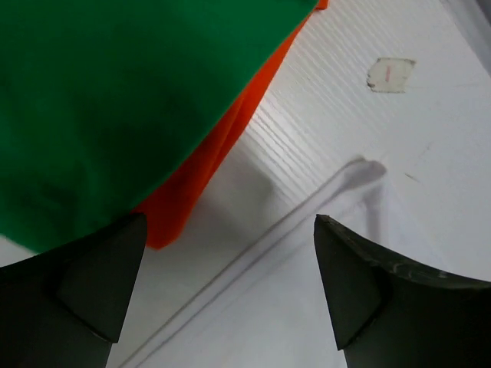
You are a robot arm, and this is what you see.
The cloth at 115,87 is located 8 cm from the end effector's fingertips.
